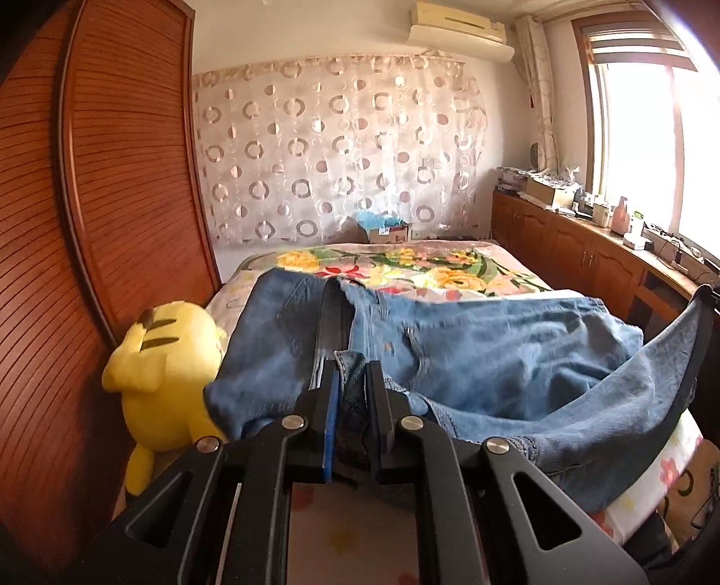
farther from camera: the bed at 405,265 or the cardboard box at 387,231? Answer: cardboard box
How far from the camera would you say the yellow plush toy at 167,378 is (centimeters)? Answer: 40
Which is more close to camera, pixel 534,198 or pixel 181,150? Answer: pixel 181,150
